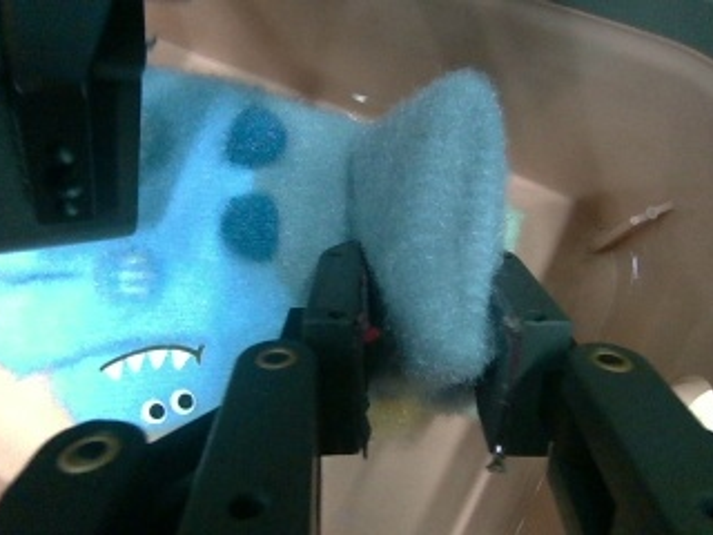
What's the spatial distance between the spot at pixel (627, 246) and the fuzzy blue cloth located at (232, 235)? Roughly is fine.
I'd say 11 centimetres.

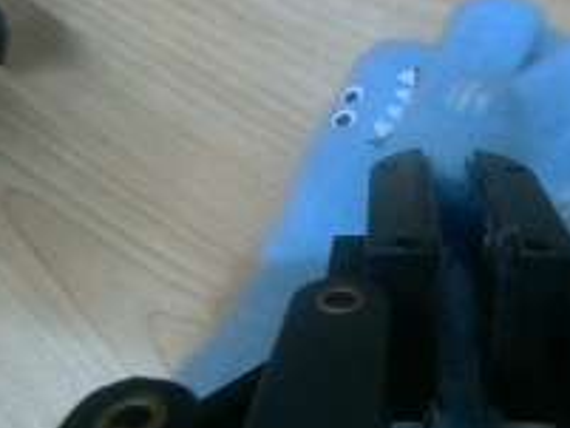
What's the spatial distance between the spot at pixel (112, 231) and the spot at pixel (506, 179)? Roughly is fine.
I'd say 11 centimetres.

